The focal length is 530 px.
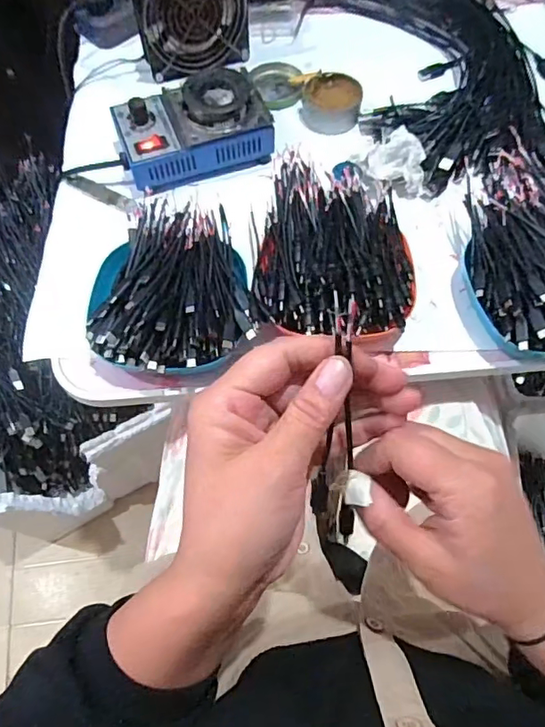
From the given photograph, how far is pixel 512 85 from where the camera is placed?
2.037 feet

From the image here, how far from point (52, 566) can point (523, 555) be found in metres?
0.87

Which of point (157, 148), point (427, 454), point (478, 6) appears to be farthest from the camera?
point (478, 6)

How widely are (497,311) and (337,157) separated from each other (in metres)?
0.23

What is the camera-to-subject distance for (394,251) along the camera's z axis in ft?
1.61

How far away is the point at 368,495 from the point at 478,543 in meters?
0.06

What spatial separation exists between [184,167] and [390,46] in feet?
1.04

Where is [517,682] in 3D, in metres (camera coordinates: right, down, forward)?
(0.144, 0.187, 0.287)

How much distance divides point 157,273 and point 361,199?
0.20 meters

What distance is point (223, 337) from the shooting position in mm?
437

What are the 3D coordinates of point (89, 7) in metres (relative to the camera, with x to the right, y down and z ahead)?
(-0.211, -0.403, 0.669)

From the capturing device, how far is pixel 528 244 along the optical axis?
47.0 cm

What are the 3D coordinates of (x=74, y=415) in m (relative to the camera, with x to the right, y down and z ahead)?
(-0.313, 0.086, 0.827)

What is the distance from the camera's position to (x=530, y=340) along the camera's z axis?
43.8cm

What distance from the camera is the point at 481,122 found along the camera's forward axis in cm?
59.3

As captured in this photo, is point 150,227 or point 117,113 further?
point 117,113

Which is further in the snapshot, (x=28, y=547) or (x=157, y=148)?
(x=28, y=547)

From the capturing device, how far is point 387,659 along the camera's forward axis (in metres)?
0.29

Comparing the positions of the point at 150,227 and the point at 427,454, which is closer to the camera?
the point at 427,454

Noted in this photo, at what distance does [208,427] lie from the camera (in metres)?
0.23

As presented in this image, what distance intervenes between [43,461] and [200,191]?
53.3 centimetres

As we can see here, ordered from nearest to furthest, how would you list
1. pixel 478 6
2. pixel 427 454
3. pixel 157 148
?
pixel 427 454 < pixel 157 148 < pixel 478 6

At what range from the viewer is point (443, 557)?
24.5 cm
